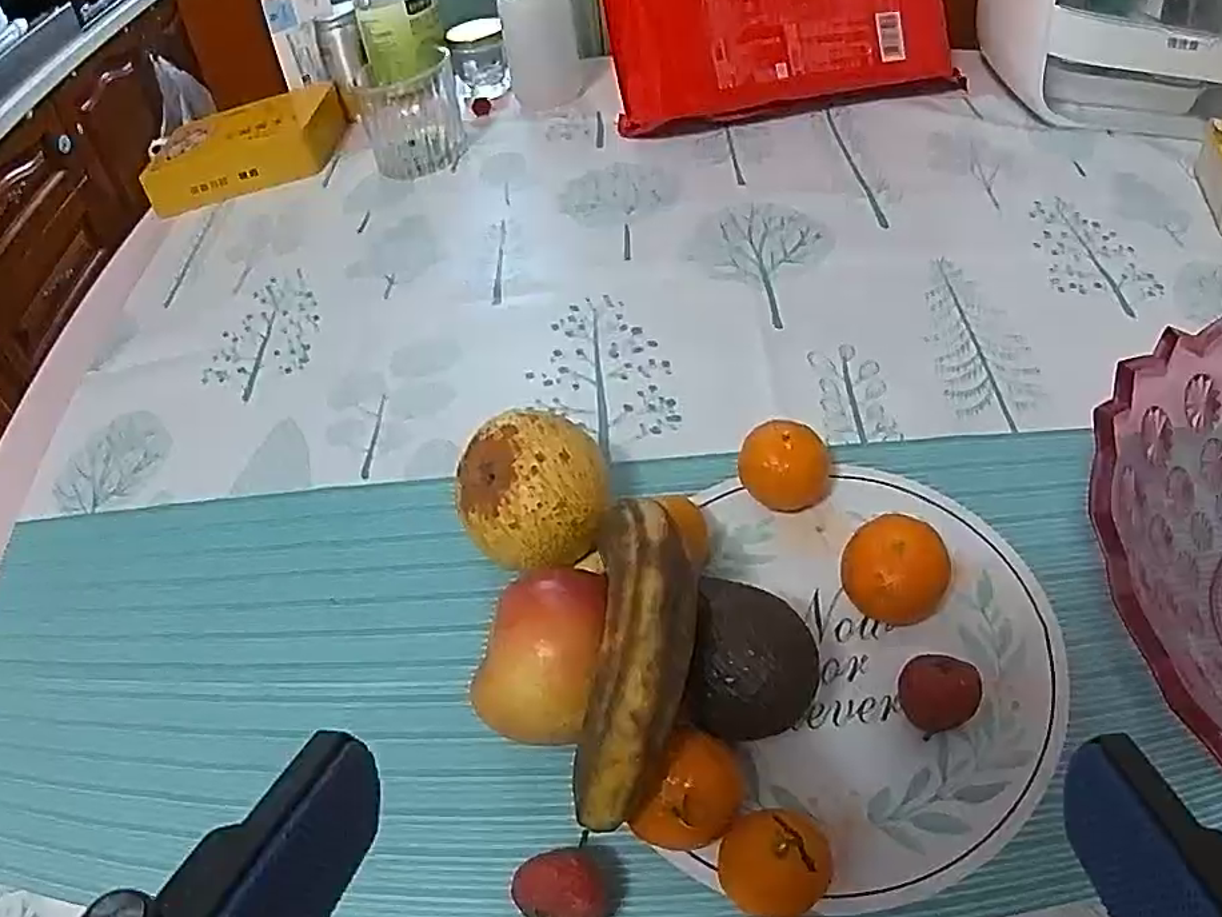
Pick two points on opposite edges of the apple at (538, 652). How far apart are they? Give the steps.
Physical size ≈ 6.4 cm
Edge pixels: (518, 742), (557, 568)
Apparent size = √((557 − 518)² + (742 − 568)²) = 178 px
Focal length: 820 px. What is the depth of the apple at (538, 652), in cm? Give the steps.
Distance = focal length × physical size / apparent size = 820 × 6.4 / 178 = 29.5 cm
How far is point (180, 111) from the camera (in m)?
1.467
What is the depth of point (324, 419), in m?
0.428
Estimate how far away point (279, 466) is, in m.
0.410
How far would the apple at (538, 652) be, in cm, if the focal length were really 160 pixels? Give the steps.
Distance = focal length × physical size / apparent size = 160 × 6.4 / 178 = 5.8 cm
